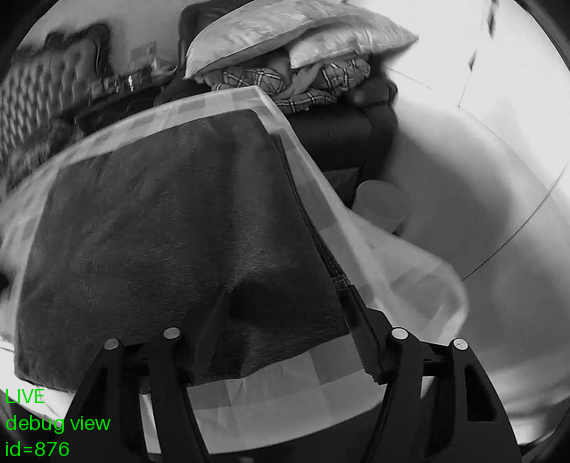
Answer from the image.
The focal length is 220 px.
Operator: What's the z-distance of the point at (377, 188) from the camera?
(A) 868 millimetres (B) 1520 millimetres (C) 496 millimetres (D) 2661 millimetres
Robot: (A) 868 millimetres
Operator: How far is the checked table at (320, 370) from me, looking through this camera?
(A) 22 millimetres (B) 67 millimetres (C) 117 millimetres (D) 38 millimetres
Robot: (C) 117 millimetres
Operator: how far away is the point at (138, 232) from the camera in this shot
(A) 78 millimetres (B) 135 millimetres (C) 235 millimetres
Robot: (B) 135 millimetres
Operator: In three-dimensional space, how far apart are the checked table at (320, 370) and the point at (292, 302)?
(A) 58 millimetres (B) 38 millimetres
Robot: (A) 58 millimetres
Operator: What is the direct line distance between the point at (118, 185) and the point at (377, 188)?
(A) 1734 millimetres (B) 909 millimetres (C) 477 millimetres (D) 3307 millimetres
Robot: (B) 909 millimetres
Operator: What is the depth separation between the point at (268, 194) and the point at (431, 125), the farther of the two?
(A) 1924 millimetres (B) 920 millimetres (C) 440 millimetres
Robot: (C) 440 millimetres
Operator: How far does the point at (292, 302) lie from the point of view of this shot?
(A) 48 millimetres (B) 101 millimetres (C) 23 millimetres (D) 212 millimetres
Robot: (B) 101 millimetres
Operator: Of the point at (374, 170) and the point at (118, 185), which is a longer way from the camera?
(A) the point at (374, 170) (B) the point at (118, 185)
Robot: (A) the point at (374, 170)
